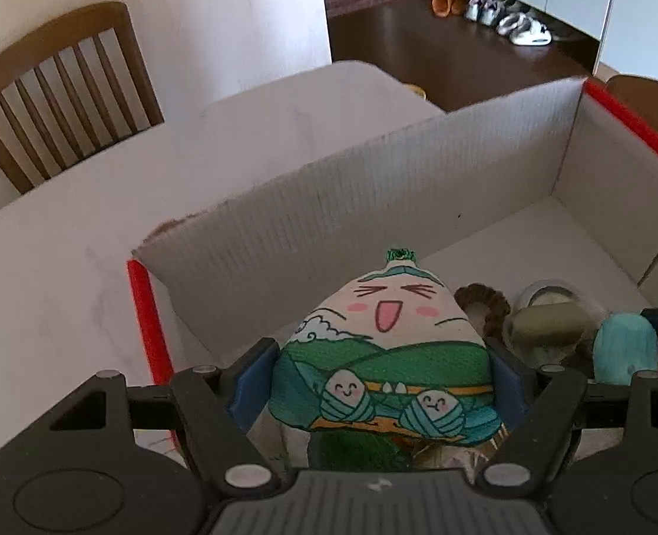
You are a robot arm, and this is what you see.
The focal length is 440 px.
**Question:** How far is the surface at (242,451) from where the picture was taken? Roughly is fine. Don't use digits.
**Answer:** Three inches.

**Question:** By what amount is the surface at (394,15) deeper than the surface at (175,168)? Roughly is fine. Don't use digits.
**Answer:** Sixty-nine inches.

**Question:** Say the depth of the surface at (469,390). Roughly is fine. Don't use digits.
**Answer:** Five inches.

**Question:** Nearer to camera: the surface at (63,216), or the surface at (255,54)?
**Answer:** The surface at (63,216).

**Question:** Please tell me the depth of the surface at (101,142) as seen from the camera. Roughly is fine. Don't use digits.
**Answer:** Thirty-nine inches.

